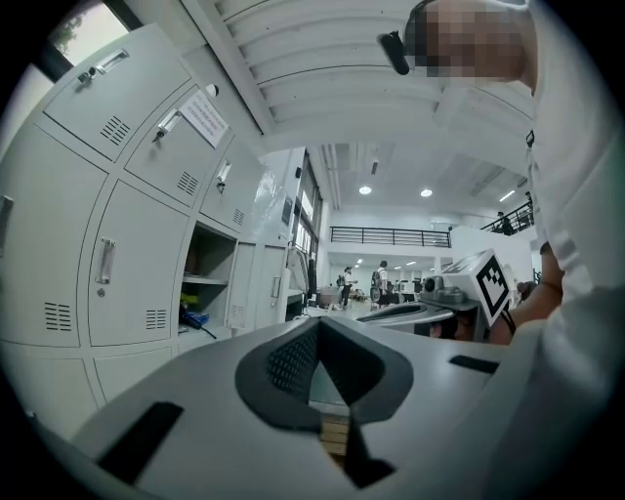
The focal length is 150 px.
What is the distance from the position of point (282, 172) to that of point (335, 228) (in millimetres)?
4428

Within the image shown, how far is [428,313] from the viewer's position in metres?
0.127

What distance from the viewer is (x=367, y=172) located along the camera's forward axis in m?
4.509

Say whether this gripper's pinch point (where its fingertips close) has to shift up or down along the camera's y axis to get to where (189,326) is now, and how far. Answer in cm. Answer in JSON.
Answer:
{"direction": "down", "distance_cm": 27.1}

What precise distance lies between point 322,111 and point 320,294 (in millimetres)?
4494

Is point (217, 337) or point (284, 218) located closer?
point (217, 337)

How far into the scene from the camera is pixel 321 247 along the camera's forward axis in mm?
5717

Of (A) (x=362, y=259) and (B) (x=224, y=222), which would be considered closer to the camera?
(B) (x=224, y=222)

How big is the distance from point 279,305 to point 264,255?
24.5cm

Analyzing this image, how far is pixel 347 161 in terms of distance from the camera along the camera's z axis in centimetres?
427.6

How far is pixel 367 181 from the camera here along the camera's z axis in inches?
193.48

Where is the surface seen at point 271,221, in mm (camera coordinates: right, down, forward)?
(-344, -222, 1164)

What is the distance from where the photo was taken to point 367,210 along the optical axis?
614.0 cm

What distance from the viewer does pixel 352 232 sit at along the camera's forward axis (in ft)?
19.960

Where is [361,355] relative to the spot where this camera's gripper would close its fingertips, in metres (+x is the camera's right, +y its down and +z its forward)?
(0.017, 0.003, -0.044)

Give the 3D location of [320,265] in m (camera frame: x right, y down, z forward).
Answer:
(0.248, 0.634, 5.511)

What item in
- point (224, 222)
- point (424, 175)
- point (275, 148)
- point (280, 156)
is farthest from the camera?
point (424, 175)

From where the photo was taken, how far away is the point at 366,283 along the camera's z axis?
5611 millimetres

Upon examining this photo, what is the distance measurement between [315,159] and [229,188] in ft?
14.193

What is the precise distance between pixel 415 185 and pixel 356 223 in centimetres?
273.8

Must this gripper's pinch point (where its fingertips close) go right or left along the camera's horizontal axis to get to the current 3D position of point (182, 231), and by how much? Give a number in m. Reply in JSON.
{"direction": "left", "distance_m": 0.454}

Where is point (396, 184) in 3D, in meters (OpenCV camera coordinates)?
(3.003, -2.340, 4.707)

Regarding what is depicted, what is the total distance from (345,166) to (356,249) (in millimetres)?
3204

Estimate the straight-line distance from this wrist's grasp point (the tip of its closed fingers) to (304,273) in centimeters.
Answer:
226.8

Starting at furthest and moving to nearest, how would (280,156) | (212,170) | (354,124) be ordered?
(280,156) > (354,124) > (212,170)

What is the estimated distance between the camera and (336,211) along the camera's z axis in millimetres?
6426

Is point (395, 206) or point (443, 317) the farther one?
point (395, 206)
